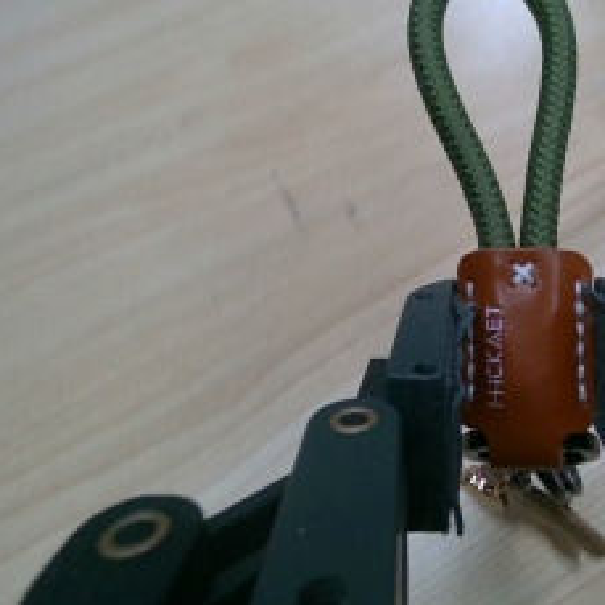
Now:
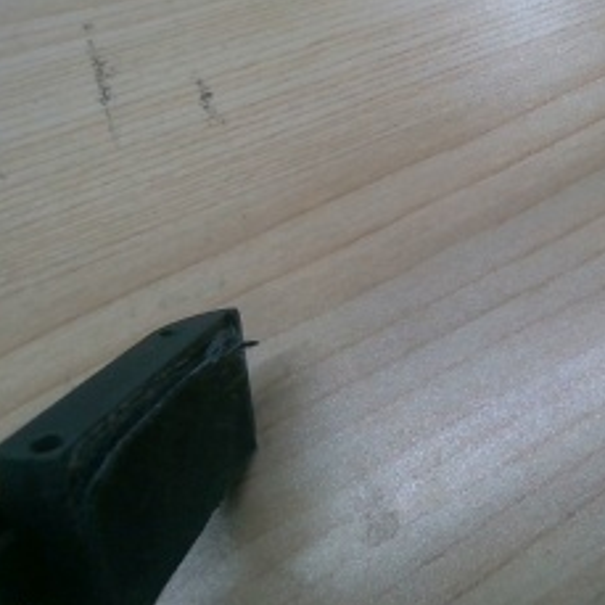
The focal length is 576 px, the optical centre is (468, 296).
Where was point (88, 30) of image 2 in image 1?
[276, 175]
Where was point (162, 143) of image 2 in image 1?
[335, 240]
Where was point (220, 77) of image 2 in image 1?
[357, 199]
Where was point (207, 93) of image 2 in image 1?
[352, 209]
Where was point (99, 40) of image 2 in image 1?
[284, 182]
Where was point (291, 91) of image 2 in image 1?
[398, 205]
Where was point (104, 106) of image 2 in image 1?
[297, 221]
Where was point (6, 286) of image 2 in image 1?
[275, 322]
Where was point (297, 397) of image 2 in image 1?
hidden
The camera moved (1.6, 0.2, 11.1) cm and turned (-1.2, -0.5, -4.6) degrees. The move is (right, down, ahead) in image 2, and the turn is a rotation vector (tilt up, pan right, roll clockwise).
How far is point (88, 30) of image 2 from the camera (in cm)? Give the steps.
Same point in image 1: (276, 175)
Lens distortion: small
Corrected for the turn = (276, 175) rotated by (1.2, 0.5, 4.6) degrees = (291, 148)
Shift in x = 291 − 88 = 203 px
Pixels from centre = 291 − 468 = -177 px
Depth = (focal length × move right − pixels from centre × move ahead) / shift = (576 × 1.6 − (-177) × 11.1) / 203 = (921.6 − (-1964.7)) / 203 = 2886.3 / 203 = 14.2 cm
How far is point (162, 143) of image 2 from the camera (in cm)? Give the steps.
Same point in image 1: (335, 240)
Lens distortion: small
Corrected for the turn = (335, 240) rotated by (1.2, 0.5, 4.6) degrees = (345, 218)
Shift in x = 345 − 162 = 183 px
Pixels from centre = 345 − 468 = -123 px
Depth = (focal length × move right − pixels from centre × move ahead) / shift = (576 × 1.6 − (-123) × 11.1) / 183 = (921.6 − (-1365.3)) / 183 = 2286.9 / 183 = 12.5 cm
